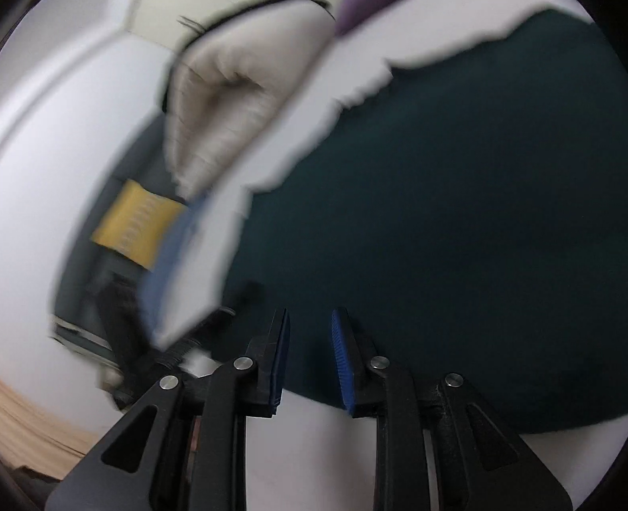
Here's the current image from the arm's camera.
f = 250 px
The 3D distance between the yellow cushion at (136, 224) and pixel (252, 353) comes to 1429 mm.
Going straight from pixel (403, 417) to pixel (162, 206) covers 1539 mm.
The camera sees the yellow cushion at (136, 224) at a depth of 1110 mm.
Measured from the camera, the closer of pixel (403, 417) and pixel (252, 353) is pixel (403, 417).
Pixel (162, 206) is at a depth of 1243 mm.
Pixel (363, 342) is at a depth of 86 mm.
As the crow flies, pixel (121, 169) to pixel (125, 173) is 58 mm.
